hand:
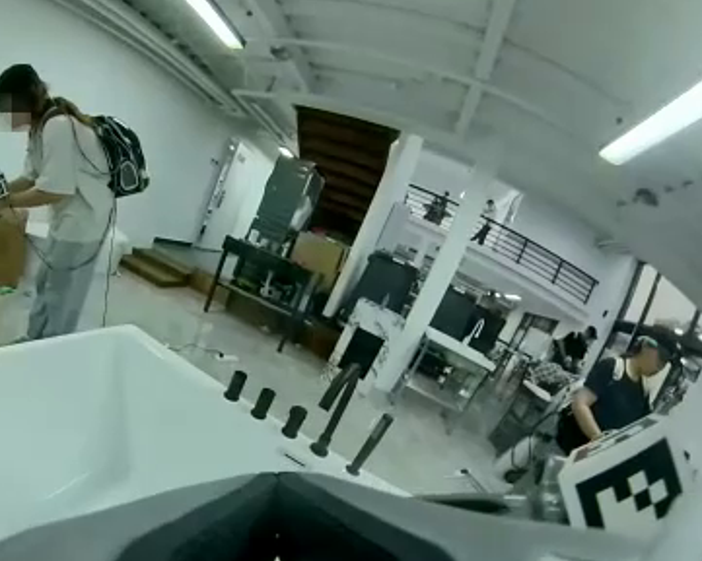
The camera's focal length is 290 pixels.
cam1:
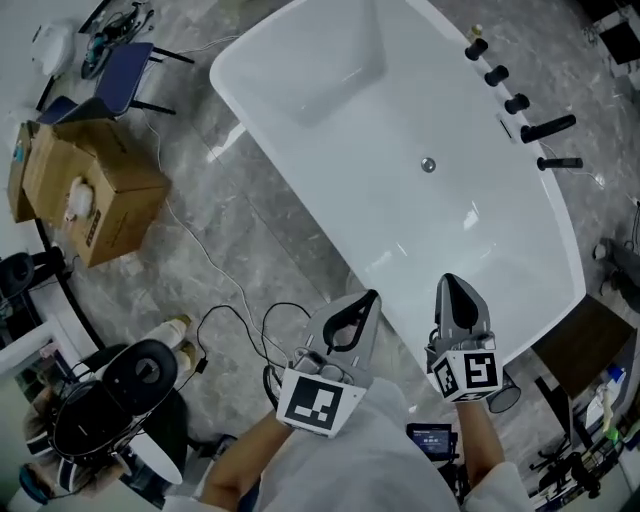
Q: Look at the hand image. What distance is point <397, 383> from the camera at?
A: The depth is 299.3 centimeters.
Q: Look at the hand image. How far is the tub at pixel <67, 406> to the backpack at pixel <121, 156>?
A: Around 110.2 centimeters.
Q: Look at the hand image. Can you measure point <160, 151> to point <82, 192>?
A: Around 298.7 centimeters, point to point.
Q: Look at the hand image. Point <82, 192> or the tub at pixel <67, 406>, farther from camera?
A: It would be point <82, 192>.
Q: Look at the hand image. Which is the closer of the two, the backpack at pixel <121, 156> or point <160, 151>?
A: The backpack at pixel <121, 156>, it seems.
